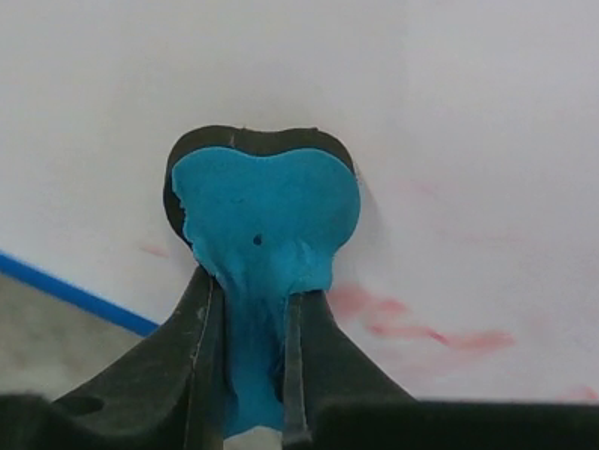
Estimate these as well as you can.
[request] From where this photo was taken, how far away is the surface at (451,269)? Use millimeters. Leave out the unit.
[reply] 160
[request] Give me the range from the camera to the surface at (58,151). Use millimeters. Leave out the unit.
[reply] 142
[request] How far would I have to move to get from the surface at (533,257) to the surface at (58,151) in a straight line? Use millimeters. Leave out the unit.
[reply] 113
